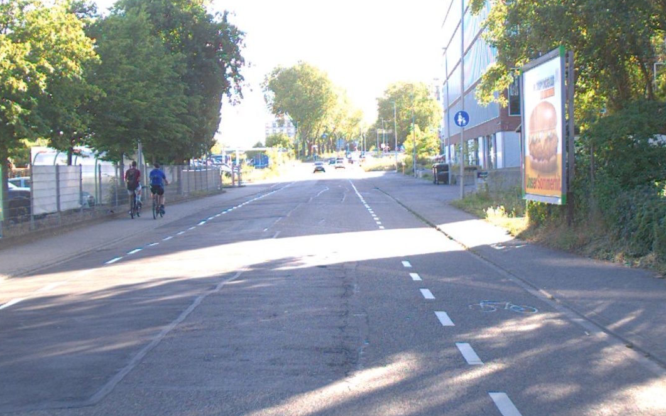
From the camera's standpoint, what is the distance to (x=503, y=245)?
21234 millimetres

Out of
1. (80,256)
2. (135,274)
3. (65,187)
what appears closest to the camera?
(135,274)

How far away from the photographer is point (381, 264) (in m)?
16.7

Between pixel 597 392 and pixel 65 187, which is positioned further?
pixel 65 187

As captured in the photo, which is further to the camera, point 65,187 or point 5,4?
point 65,187

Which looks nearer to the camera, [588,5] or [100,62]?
[588,5]

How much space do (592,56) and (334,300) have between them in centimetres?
1001

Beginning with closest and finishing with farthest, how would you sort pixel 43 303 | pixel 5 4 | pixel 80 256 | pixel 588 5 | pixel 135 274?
1. pixel 43 303
2. pixel 135 274
3. pixel 588 5
4. pixel 80 256
5. pixel 5 4

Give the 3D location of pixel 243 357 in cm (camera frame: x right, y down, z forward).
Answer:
(-72, 114, 827)

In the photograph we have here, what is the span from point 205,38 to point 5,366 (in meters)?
46.0

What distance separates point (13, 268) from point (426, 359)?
13072 millimetres

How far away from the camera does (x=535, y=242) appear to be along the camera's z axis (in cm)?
2087

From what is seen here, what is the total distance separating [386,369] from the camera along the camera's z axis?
788cm

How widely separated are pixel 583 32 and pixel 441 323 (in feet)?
41.3

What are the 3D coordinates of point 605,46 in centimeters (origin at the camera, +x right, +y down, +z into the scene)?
(551, -312, 2024)

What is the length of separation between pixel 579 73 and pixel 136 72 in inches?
839

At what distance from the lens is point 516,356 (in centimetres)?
839

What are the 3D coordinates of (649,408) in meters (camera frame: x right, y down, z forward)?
(2.07, 1.25, 6.62)

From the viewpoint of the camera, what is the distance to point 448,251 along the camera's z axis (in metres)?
20.2

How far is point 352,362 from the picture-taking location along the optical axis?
803 centimetres

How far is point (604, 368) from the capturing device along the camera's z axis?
25.9 ft

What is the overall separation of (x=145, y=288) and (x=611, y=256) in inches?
282

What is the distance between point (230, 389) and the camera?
730 centimetres
